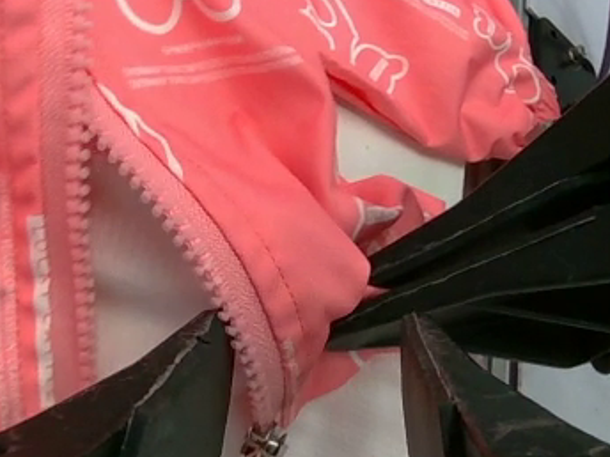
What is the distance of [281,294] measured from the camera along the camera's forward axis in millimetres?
151

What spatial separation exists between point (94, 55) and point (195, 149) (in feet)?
0.096

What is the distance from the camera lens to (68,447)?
0.078 meters

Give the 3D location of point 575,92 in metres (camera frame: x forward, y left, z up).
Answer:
(0.460, -0.182, 0.091)

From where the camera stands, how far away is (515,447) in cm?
7.5

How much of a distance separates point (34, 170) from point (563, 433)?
0.114 meters

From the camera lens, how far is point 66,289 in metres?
0.150

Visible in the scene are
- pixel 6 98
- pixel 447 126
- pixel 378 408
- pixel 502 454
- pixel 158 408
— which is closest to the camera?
pixel 502 454

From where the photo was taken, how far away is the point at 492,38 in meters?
0.356

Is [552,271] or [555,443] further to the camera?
[552,271]

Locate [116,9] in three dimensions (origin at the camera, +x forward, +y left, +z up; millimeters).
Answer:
(162, 43, 50)

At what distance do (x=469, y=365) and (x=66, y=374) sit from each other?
8.8 cm

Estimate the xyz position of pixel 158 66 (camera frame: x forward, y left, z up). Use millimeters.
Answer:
(164, 34, 37)

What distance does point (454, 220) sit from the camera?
164 mm

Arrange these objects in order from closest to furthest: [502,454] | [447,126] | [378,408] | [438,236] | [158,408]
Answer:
1. [502,454]
2. [158,408]
3. [438,236]
4. [378,408]
5. [447,126]

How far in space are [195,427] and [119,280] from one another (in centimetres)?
6.7

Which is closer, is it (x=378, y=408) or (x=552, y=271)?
(x=552, y=271)

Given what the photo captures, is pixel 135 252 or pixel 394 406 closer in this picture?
pixel 135 252

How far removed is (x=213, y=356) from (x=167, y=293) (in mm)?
52

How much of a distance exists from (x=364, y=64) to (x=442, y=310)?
169 mm

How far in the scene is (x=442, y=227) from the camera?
0.165 meters

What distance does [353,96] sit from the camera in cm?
30.9

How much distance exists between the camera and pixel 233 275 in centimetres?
14.5
